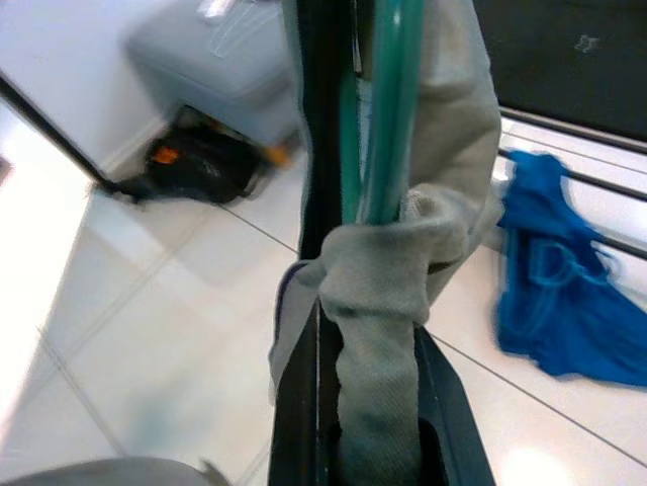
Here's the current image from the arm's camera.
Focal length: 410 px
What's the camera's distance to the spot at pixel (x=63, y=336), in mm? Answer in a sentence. Seen from the camera, the spot at pixel (x=63, y=336) lies at a depth of 1020 mm.
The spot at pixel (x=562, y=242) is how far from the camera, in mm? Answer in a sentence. From the viewpoint of this photo, the spot at pixel (x=562, y=242) is 718 mm away.
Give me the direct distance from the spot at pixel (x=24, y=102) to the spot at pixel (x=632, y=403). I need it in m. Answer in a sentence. The actual distance between the spot at pixel (x=24, y=102) and the spot at pixel (x=632, y=403) is close to 1.344 m.
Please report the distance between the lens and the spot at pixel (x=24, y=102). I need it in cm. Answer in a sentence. The depth of the spot at pixel (x=24, y=102) is 93.6 cm.
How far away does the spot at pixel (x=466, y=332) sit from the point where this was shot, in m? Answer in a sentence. In this image, the depth of the spot at pixel (x=466, y=332) is roughly 0.793 m.
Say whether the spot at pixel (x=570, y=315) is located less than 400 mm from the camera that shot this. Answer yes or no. no
